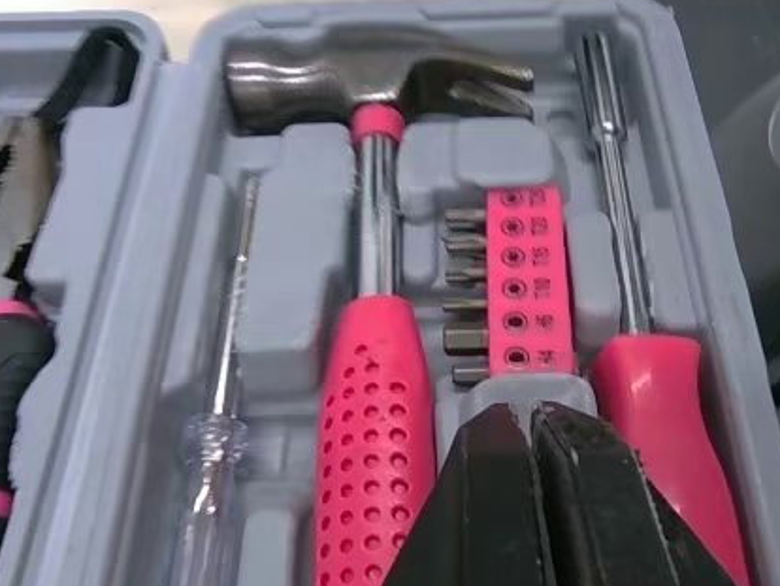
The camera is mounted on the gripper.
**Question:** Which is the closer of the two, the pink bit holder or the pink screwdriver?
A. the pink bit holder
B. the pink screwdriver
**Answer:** B

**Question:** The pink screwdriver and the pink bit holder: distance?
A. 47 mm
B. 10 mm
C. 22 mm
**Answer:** A

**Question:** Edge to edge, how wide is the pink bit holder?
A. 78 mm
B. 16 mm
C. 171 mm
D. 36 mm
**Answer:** B

